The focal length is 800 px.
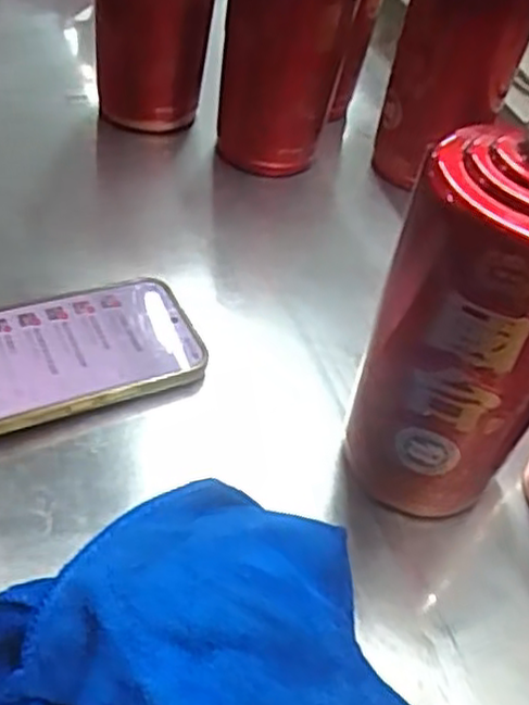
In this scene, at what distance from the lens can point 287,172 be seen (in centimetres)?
56.1

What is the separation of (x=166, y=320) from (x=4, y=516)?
0.439 ft

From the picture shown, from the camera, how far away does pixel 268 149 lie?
1.774 ft

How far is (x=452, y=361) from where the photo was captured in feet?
1.002

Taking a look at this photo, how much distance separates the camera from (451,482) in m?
0.363

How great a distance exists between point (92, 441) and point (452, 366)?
182 mm

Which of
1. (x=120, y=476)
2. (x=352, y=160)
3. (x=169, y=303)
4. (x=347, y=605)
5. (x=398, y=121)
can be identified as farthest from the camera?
(x=352, y=160)

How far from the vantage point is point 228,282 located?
478mm

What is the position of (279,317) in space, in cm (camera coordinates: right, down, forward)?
(0.9, -2.0, 46.6)

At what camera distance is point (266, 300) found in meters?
0.473

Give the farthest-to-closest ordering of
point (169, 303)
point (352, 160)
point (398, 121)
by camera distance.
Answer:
point (352, 160), point (398, 121), point (169, 303)

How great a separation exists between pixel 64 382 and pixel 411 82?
12.46 inches

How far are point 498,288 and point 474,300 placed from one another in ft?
0.034

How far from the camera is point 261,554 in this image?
322mm

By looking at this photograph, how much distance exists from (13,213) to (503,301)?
0.353 m

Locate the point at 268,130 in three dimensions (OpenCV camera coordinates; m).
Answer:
(0.003, -0.151, 0.538)

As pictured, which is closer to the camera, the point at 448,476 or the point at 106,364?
the point at 448,476

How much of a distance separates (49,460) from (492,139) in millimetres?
244

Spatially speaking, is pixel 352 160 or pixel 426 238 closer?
pixel 426 238

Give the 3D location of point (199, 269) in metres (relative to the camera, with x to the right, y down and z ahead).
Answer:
(-0.039, -0.050, 0.480)

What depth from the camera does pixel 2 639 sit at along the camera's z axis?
1.000 ft

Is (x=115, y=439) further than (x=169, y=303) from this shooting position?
No

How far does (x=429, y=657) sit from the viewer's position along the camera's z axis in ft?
1.108
